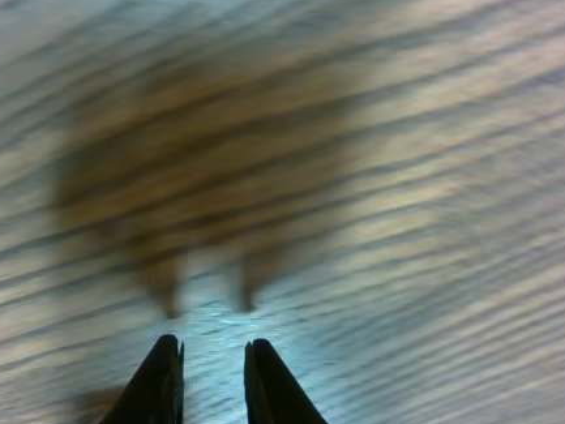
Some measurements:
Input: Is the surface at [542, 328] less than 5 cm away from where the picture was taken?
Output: no
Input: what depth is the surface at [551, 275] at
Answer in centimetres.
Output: 12.0 cm
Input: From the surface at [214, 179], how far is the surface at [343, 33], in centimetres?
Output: 4.2 cm
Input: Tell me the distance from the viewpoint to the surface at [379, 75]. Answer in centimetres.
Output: 9.5 cm
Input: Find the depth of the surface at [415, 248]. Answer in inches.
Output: 4.4 in
